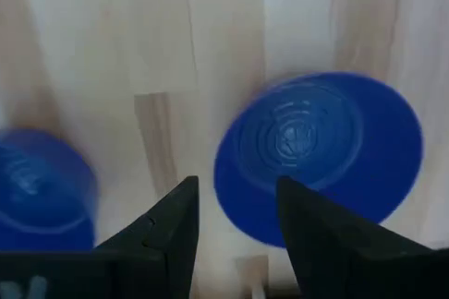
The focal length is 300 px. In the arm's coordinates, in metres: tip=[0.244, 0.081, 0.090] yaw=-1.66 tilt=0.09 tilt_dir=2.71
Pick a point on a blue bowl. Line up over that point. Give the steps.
Blue bowl: pixel (328, 131)
Spot straight below the gripper: (230, 99)
Offset right in the picture: about 0.069 m
Offset up in the picture: about -0.023 m
Picture right, in the arm's axes = (cos(yaw), sin(yaw)) = (cos(-1.66), sin(-1.66)) = (-0.089, -0.996)
Picture up, in the arm's axes = (-sin(yaw), cos(yaw)) = (0.996, -0.089)
Move = offset right * picture right + offset up * picture up = 0.069 * (-0.089, -0.996) + (-0.023) * (0.996, -0.089) = (-0.029, -0.067) m
New position = tip + move = (0.244, 0.081) + (-0.029, -0.067) = (0.215, 0.014) m
Length of the move = sqrt((-0.029)^2 + (-0.067)^2) = 0.073 m
Already lined up (within 0.02 m)? 0.073 >= 0.02, so no
